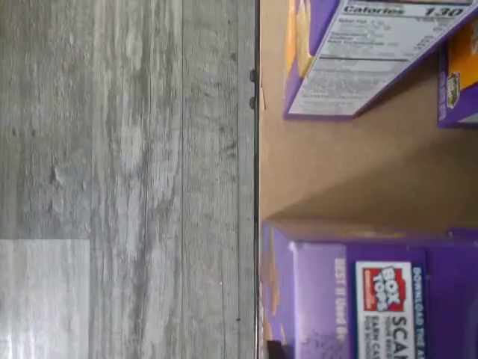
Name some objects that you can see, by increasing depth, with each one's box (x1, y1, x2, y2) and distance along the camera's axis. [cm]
purple cardboard box: [284, 0, 478, 120]; 18.1 cm
purple cardboard box: [438, 17, 478, 128]; 27.9 cm

